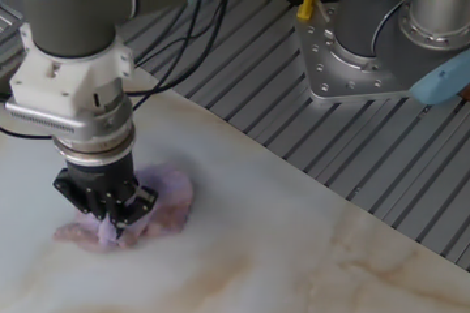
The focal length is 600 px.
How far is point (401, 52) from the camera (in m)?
0.875
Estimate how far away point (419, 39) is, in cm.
82.8
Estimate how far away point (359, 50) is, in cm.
98.7
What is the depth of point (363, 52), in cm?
98.9
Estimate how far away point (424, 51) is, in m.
0.837
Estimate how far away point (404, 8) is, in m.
0.852
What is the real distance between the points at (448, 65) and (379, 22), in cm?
13.4
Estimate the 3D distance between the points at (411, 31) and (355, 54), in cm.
17.1
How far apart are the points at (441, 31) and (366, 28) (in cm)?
15.1
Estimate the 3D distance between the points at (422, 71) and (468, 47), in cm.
6.7
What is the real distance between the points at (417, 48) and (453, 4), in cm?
8.7
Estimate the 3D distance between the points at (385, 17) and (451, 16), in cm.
13.5
